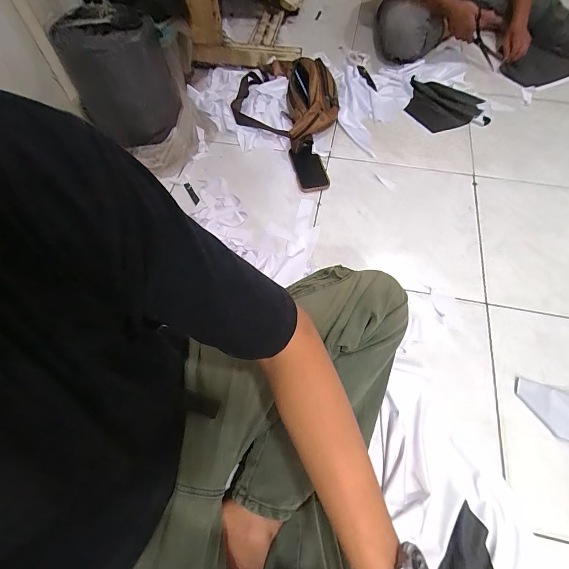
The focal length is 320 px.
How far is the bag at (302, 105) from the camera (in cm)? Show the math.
Edge pixels: (230, 104), (339, 104)
Physical size ~ 33.1 cm
Size in pixels = 339 - 230 = 109 px
Distance from the camera = focal length * physical size / size in pixels = 320 * 33.1 / 109 = 97.2 cm
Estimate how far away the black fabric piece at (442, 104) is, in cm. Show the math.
Edge pixels: (409, 101), (490, 122)
Physical size ~ 25.7 cm
Size in pixels = sqrt((490 - 409)**2 + (122 - 101)**2) = 84 px
Distance from the camera = focal length * physical size / size in pixels = 320 * 25.7 / 84 = 97.9 cm
